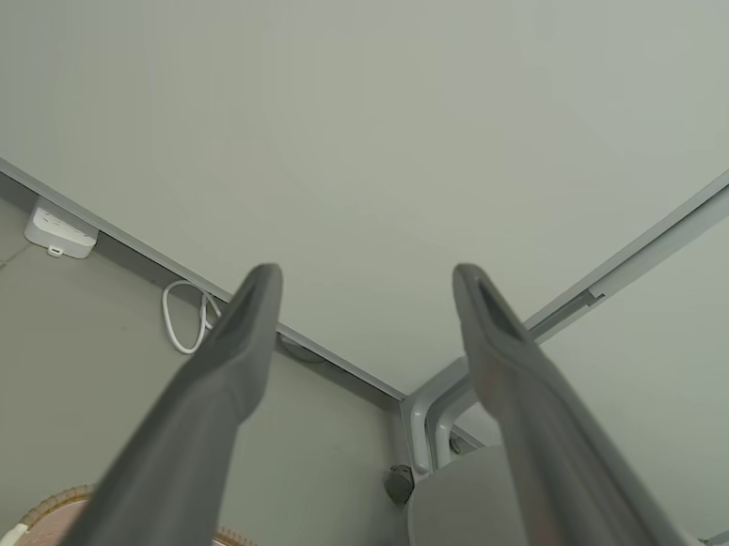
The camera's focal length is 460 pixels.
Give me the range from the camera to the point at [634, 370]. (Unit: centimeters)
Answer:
Approx. 95.6cm
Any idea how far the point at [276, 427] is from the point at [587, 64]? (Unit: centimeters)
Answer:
Approx. 74.0cm
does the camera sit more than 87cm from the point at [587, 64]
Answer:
No
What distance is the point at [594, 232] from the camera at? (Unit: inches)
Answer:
Approx. 29.8in
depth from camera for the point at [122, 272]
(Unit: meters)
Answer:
Approx. 0.787m
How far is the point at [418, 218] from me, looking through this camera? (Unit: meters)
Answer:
Approx. 0.733m
